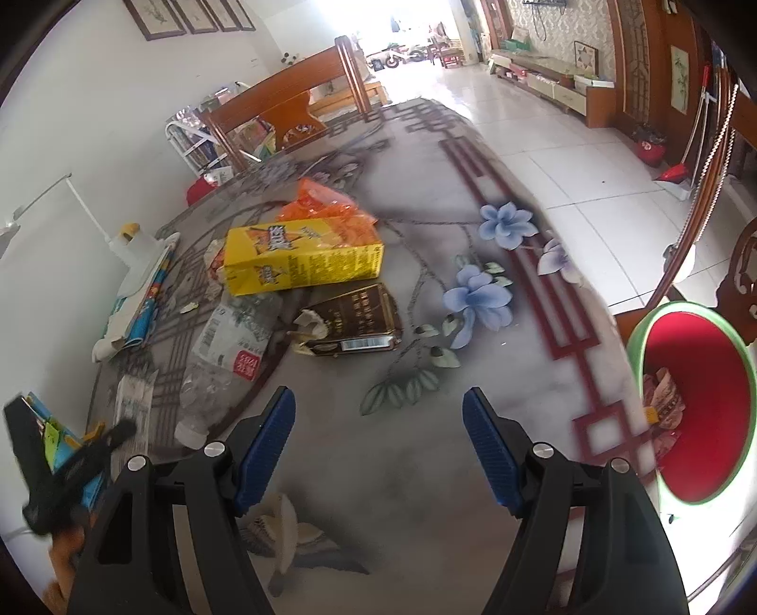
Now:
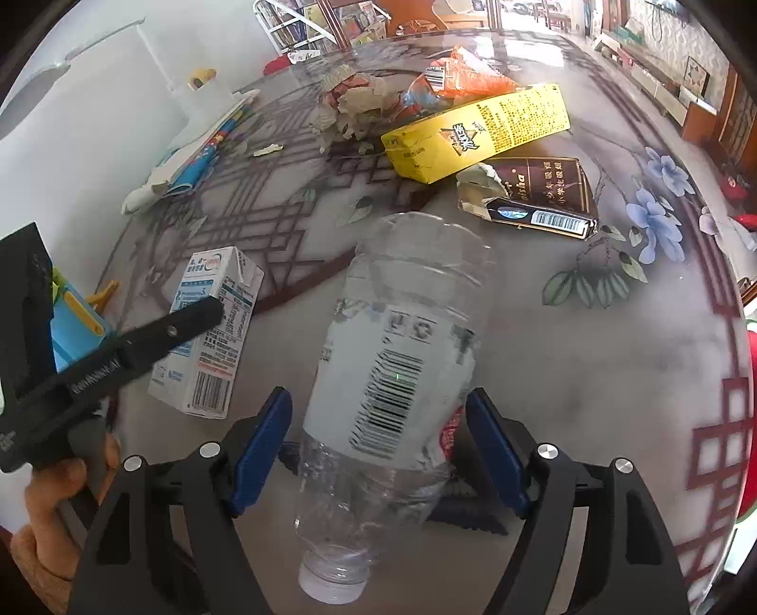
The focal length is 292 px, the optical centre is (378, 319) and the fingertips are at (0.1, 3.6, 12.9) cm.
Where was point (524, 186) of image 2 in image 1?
[340, 320]
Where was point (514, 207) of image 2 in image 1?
[326, 343]
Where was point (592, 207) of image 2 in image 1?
[396, 320]
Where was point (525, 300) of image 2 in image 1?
[347, 414]
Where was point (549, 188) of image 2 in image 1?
[358, 316]
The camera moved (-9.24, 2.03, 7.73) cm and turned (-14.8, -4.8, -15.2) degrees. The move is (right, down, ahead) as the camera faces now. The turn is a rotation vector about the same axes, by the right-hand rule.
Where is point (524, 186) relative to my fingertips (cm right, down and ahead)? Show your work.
Match in image 1: (340, 320)
Lens distortion: too large to triangulate
Estimated depth ≈ 14.6 cm
Right of the camera ≈ 8.7 cm
Down from the camera ≈ -8.0 cm
From the fingertips = (right, down, depth) - fingertips = (8.7, -8.0, 14.6) - (0.1, 3.6, 12.9) = (8.6, -11.6, 1.7) cm
Is that point where the fingertips would close? no
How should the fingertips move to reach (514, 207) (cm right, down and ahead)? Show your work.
Match in image 1: (326, 343)
Lens distortion: too large to triangulate
Estimated depth ≈ 14.2 cm
Right of the camera ≈ 7.6 cm
Down from the camera ≈ -6.2 cm
From the fingertips = (right, down, depth) - fingertips = (7.6, -6.2, 14.2) - (0.1, 3.6, 12.9) = (7.5, -9.8, 1.3) cm
Is that point where the fingertips would close? no
